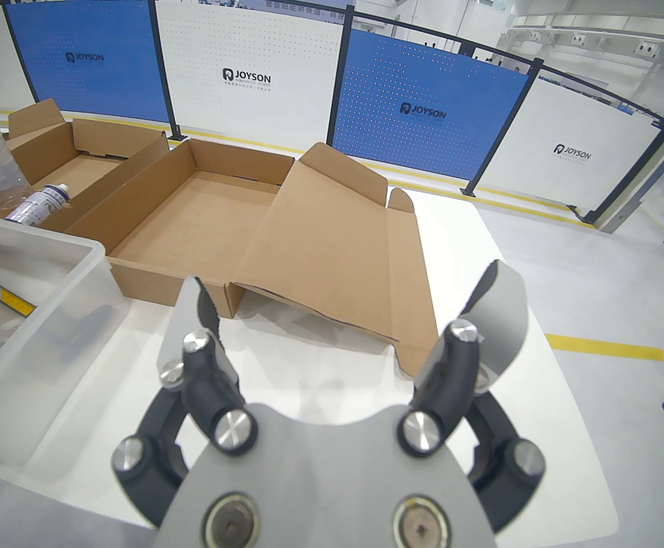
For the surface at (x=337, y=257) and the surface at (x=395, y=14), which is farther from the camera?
the surface at (x=395, y=14)
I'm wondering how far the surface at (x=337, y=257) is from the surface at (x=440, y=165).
250.5 cm
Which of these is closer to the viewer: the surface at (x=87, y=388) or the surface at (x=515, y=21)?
the surface at (x=87, y=388)
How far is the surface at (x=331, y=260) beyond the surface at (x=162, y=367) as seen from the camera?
26.6 cm
